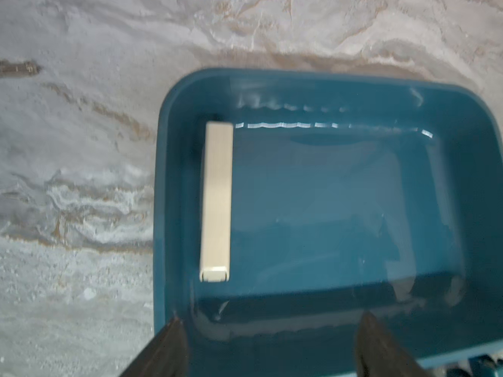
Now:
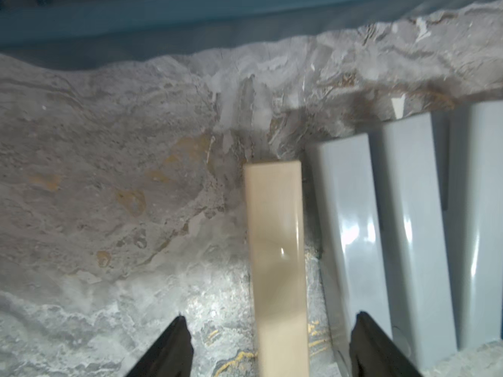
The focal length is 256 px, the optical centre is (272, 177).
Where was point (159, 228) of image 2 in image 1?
out of view
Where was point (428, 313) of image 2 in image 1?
out of view
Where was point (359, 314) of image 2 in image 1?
on the gripper
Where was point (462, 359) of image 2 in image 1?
out of view
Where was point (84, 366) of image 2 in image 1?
out of view
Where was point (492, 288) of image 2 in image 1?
out of view
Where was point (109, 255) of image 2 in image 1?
out of view
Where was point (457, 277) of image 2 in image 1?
out of view
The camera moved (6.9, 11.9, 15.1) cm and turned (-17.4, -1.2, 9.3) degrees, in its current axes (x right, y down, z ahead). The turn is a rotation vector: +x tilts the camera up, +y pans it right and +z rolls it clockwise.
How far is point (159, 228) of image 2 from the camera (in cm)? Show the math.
Same point in image 1: out of view, so can't triangulate
Estimated depth: about 14.3 cm
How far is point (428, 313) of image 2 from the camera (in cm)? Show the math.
Same point in image 1: out of view, so can't triangulate
Estimated depth: about 13.5 cm
